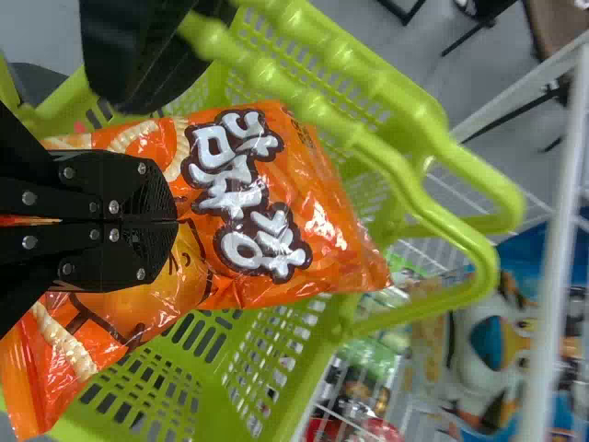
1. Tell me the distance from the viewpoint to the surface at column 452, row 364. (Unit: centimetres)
40.1
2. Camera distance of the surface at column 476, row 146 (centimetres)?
182.1
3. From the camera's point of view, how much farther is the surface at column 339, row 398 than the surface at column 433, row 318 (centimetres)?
19.5
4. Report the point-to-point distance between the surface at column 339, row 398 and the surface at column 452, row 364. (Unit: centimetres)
31.1
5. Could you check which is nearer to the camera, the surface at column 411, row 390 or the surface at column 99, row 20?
surface at column 99, row 20
